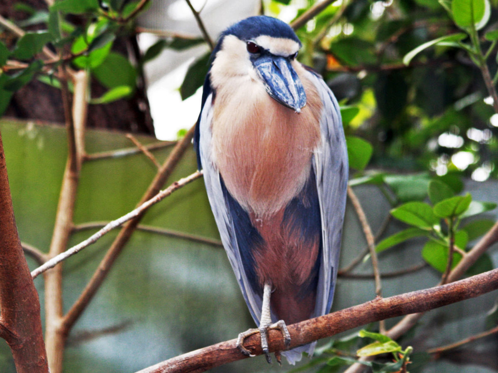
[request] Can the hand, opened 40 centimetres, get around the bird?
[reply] Yes.
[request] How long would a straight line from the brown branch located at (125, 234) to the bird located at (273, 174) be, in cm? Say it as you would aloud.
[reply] Twenty-five centimetres.
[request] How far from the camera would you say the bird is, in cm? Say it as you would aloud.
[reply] Seventy-six centimetres.
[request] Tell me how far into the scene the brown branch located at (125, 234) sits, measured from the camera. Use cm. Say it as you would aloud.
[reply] Ninety centimetres.
